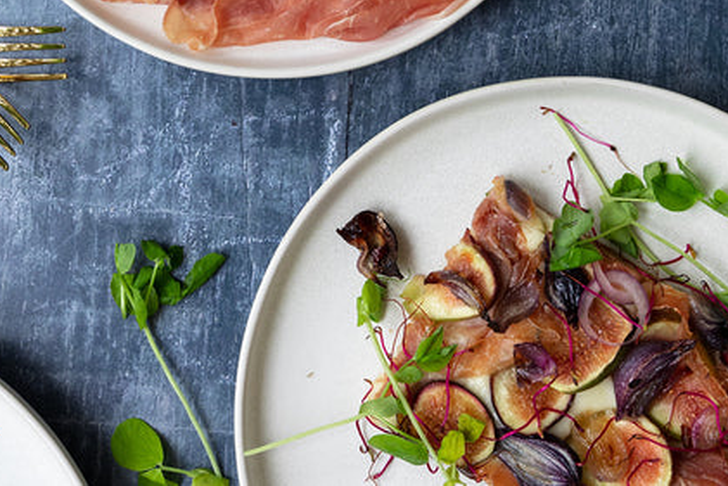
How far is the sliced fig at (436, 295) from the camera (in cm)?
72.2
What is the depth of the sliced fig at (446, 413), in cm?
72.5
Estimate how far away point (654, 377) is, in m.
0.710
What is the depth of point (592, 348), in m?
0.715
